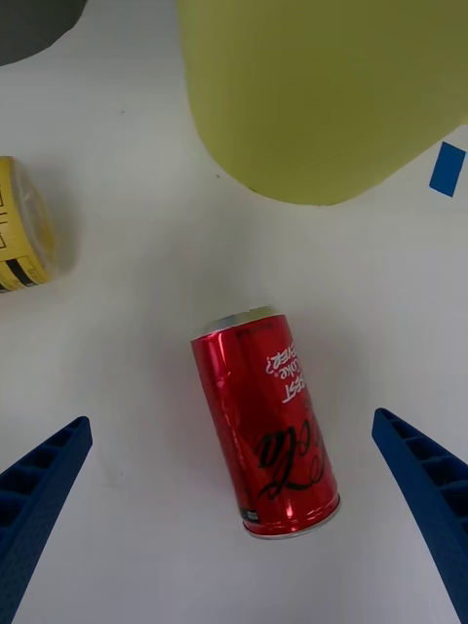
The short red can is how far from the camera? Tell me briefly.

Around 17.7 cm.

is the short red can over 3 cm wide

yes

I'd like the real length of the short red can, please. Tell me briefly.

10.4 cm, roughly.

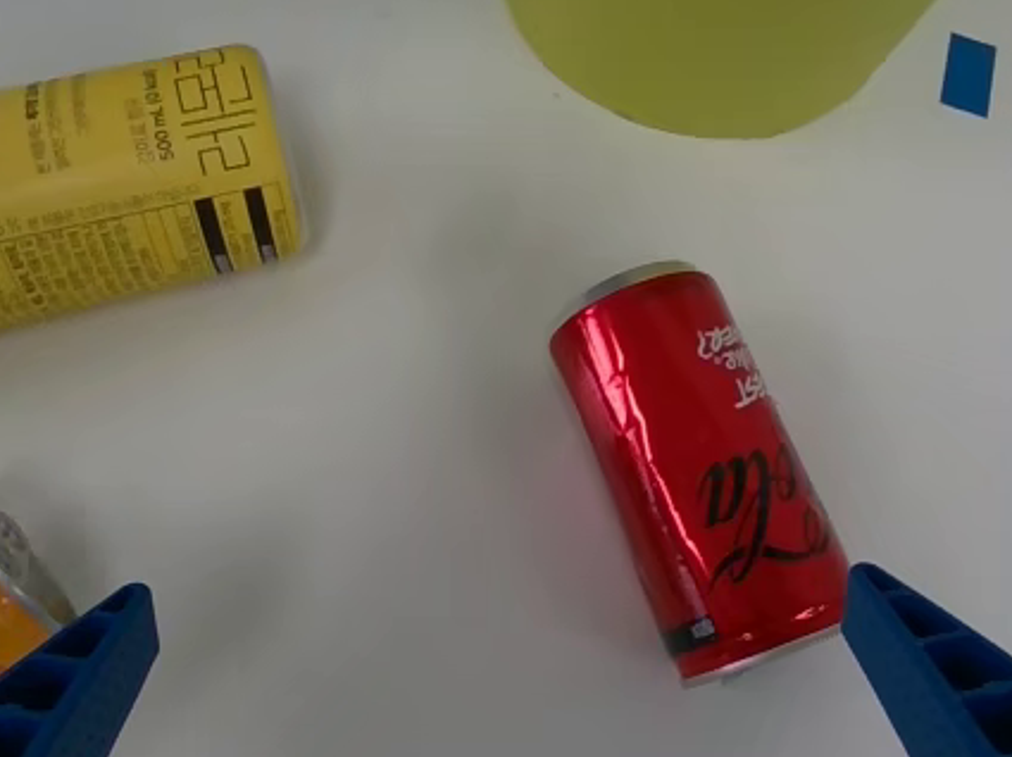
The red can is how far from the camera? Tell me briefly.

Around 23.2 cm.

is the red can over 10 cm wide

no

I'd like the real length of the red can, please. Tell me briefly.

10.2 cm, roughly.

